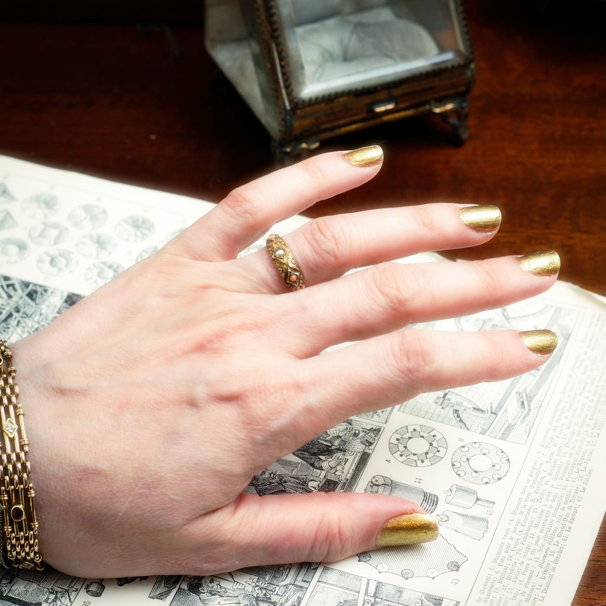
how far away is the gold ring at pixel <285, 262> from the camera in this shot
I'd estimate 30.1 cm.
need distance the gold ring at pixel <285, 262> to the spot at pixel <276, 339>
The distance is about 2.9 cm.
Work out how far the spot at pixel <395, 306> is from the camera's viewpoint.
I'd say 28.7 cm.
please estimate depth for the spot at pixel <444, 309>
I'd estimate 29.2 cm.
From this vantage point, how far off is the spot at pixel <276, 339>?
About 28.4 cm.
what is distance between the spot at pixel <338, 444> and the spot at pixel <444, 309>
Straight line: 5.8 cm.
